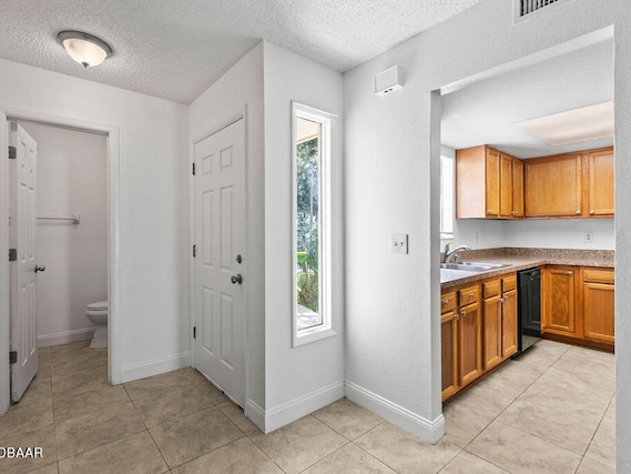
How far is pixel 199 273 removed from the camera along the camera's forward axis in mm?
2877

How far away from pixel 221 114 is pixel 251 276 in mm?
1231

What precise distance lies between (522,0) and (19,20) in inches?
101

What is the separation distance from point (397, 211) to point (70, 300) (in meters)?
3.57

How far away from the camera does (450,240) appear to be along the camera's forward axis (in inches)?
157

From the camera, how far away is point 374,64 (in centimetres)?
226

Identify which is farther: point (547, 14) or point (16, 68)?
point (16, 68)

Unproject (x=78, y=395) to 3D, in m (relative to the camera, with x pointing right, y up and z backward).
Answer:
(-1.73, -1.15, -2.42)

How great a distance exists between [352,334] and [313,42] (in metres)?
1.94

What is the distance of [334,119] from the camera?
8.02ft

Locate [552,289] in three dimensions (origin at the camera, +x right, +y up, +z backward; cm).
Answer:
(262, -58, -388)

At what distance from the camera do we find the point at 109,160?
260 centimetres

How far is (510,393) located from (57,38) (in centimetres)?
382

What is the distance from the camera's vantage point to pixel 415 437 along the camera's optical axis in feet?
6.64

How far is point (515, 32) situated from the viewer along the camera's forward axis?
5.29 ft

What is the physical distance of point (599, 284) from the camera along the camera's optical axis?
360 cm

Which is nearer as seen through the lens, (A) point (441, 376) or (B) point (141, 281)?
(A) point (441, 376)

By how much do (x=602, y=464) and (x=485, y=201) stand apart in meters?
2.51

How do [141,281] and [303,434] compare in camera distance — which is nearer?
[303,434]

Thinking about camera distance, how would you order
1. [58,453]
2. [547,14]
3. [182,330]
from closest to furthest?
[547,14], [58,453], [182,330]

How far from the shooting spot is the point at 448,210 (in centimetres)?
400

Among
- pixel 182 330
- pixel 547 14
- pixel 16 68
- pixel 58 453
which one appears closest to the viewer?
pixel 547 14

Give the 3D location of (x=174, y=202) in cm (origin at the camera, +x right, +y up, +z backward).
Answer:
(-123, 30, -294)
